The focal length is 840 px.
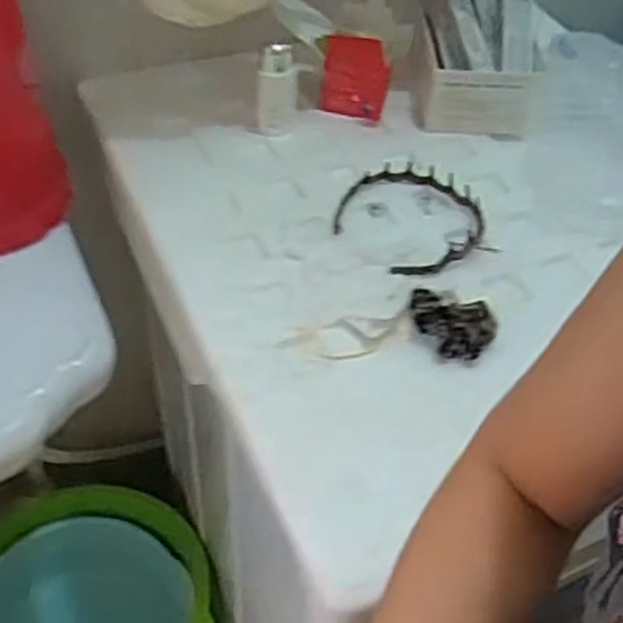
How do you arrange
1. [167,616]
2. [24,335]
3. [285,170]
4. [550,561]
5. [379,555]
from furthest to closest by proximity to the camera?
1. [167,616]
2. [285,170]
3. [24,335]
4. [379,555]
5. [550,561]

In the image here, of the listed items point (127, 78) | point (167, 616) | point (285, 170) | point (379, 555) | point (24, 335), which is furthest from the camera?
point (167, 616)

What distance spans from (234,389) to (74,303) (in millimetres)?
211

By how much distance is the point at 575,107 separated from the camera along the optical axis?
37.13 inches

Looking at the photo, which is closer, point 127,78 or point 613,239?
point 613,239

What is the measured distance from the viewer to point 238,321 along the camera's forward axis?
0.725 m

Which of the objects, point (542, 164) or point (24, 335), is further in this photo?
point (542, 164)

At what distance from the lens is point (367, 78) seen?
0.927 metres

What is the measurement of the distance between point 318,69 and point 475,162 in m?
0.235

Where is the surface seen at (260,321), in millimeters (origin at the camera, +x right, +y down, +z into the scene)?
(-44, 9, 729)

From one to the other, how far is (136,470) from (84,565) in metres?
0.159

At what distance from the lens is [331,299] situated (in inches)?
29.05

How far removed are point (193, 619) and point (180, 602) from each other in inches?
1.32

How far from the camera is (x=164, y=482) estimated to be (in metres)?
1.351

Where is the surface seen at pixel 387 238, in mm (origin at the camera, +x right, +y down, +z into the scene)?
(74, -72, 814)

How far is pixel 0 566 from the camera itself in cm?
126.1

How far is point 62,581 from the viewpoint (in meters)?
1.280

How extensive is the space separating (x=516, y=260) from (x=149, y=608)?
836 millimetres

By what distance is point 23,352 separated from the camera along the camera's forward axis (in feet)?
2.519

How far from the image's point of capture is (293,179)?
0.876 meters

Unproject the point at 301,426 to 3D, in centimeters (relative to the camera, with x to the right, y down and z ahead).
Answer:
(-0.7, 9.1, 66.2)

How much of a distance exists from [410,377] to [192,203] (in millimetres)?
280

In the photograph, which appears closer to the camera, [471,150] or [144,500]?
[471,150]
